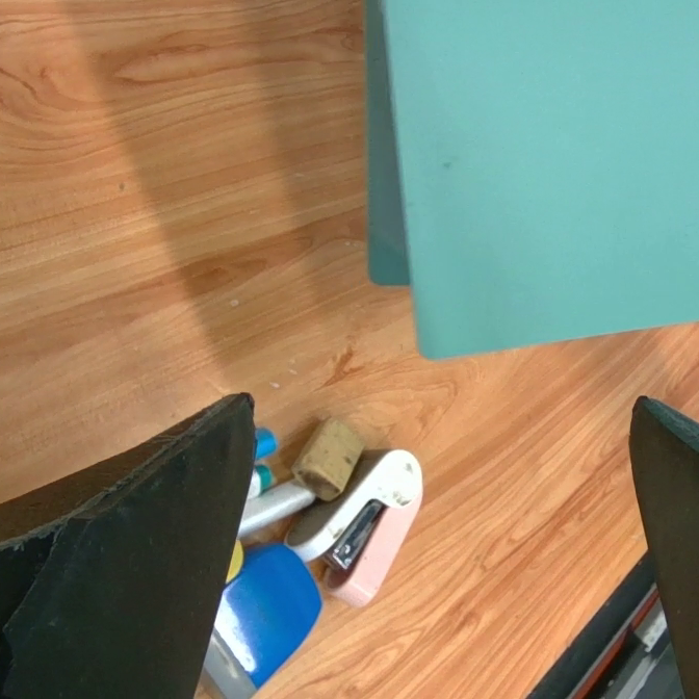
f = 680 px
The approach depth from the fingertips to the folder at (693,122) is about 5 inches.
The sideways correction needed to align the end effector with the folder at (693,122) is 3 inches right.
